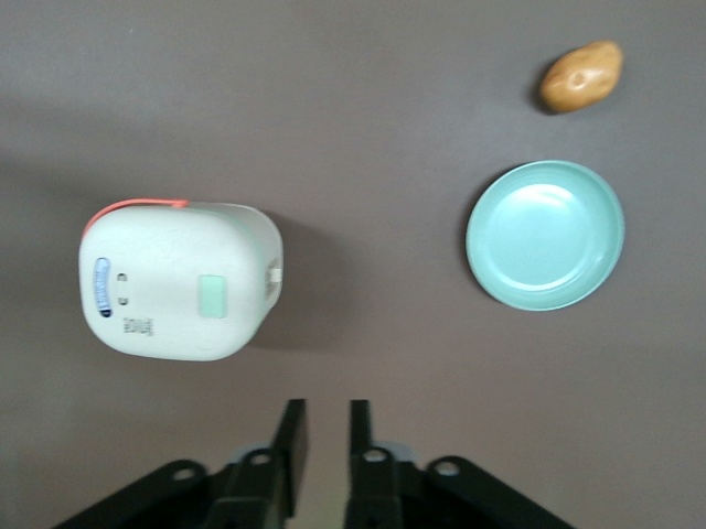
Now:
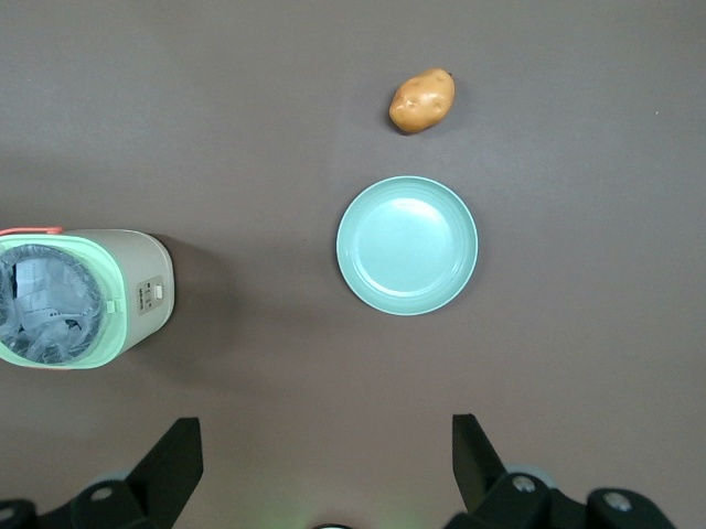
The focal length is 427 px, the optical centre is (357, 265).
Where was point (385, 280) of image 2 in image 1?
[513, 272]
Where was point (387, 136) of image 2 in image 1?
[529, 114]
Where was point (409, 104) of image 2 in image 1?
[573, 80]
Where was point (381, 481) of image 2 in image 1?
hidden
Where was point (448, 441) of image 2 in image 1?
[557, 441]
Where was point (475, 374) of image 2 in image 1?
[595, 374]
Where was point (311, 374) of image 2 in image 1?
[421, 366]
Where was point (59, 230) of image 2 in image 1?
[184, 204]
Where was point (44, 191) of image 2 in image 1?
[141, 156]
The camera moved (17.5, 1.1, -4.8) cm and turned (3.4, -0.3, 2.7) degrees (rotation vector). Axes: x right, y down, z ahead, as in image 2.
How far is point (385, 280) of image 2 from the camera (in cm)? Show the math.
Same point in image 1: (513, 272)
Lens distortion: small
Without the rotation = (513, 272) rotated by (-3.4, 0.3, -2.7) degrees = (517, 290)
Parallax in x = 517 - 385 = 132 px
Pixels from centre = 517 - 357 = 160 px
Depth = (focal length * move right - pixels from centre * move ahead) / parallax = (427 * 17.5 - 160 * (-4.8)) / 132 = (7472.5 - (-768)) / 132 = 8240.5 / 132 = 62.4 cm
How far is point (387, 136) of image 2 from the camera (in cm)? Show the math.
Same point in image 1: (529, 114)
Lens distortion: small
Without the rotation = (529, 114) rotated by (-3.4, 0.3, -2.7) degrees = (522, 134)
Parallax in x = 522 - 387 = 135 px
Pixels from centre = 522 - 357 = 165 px
Depth = (focal length * move right - pixels from centre * move ahead) / parallax = (427 * 17.5 - 165 * (-4.8)) / 135 = (7472.5 - (-792)) / 135 = 8264.5 / 135 = 61.2 cm
